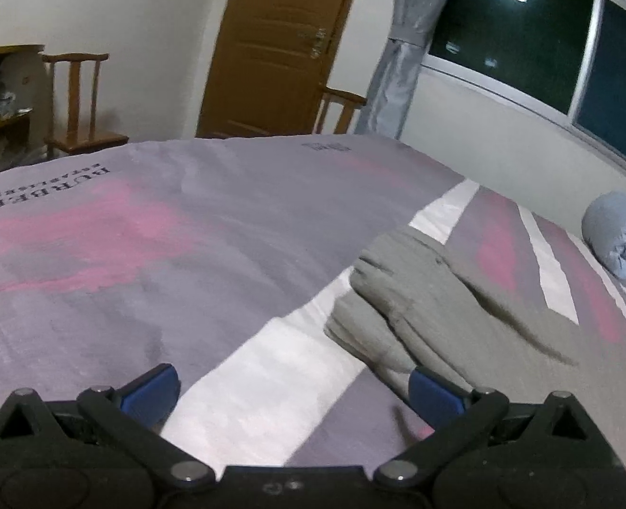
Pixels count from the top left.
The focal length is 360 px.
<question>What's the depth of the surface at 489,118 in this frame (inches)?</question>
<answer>58.0 inches.</answer>
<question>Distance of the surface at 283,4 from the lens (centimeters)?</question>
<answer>164.8 centimeters.</answer>
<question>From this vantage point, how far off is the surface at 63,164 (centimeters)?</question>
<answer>30.5 centimeters.</answer>
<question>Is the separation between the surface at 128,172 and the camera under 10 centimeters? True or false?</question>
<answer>False.</answer>
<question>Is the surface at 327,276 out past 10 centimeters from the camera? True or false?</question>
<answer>True.</answer>
